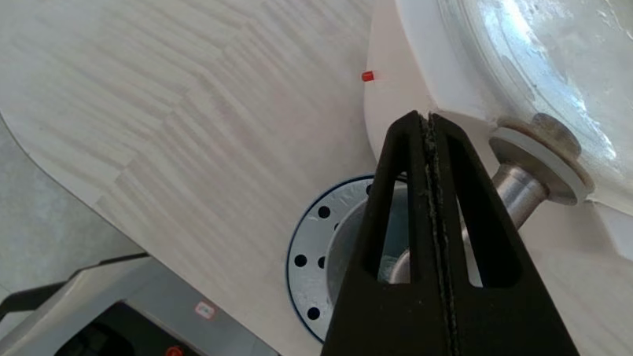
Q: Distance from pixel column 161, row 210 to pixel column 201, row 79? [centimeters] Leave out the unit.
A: 10.2
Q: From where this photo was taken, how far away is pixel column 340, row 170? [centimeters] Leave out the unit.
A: 38.1
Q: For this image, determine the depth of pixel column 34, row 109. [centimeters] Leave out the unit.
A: 40.3
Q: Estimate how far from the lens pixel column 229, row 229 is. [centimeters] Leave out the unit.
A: 38.4
